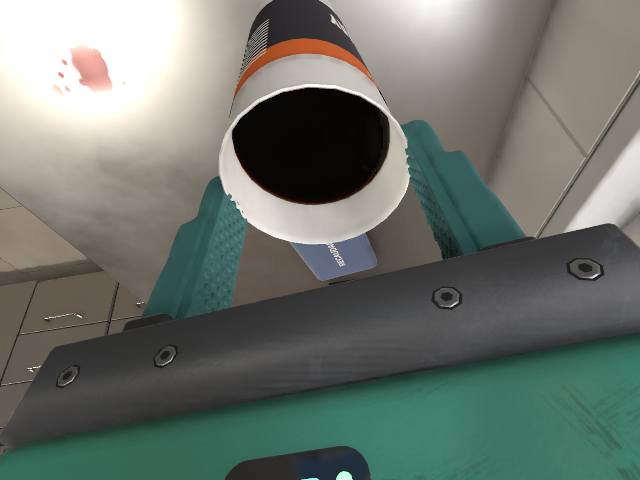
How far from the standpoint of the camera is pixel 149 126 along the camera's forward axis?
0.382 m

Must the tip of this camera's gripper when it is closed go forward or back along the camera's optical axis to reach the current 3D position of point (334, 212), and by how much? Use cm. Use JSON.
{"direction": "forward", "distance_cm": 2.8}

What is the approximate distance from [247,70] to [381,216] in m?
0.079

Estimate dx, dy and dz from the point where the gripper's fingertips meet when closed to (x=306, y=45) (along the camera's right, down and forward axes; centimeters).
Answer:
(-0.4, -3.8, -2.5)

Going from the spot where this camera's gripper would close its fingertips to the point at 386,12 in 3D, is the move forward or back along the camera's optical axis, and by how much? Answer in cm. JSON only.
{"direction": "forward", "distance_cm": 16.5}

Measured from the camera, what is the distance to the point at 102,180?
43.5 cm

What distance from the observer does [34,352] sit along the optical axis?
5.597 ft

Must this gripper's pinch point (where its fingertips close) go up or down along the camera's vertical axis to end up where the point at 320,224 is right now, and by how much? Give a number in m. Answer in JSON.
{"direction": "down", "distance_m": 0.021}

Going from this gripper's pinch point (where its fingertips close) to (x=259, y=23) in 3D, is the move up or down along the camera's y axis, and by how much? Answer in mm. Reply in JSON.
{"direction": "up", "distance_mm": 64}

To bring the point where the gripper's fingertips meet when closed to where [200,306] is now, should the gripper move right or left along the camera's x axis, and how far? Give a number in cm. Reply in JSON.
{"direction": "left", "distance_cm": 3.2}

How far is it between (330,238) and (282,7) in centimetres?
10.1

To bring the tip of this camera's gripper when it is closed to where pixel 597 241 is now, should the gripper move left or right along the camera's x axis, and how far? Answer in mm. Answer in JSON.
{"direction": "right", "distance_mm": 45}

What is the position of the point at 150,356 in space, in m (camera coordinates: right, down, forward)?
(-0.031, 0.022, 0.068)

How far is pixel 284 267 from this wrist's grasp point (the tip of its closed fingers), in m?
0.503

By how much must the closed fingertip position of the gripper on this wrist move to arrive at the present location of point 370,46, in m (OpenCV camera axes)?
(0.047, -0.149, 0.188)

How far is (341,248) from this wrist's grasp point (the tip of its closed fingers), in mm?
420

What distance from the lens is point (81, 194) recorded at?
44.9cm

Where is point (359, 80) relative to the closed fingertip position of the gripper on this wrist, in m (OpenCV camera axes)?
(0.013, -0.024, -0.030)

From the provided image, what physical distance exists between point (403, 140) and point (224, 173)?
6.5 centimetres

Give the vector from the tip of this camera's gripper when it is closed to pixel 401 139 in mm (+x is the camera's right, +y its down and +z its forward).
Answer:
(29, -7, -21)
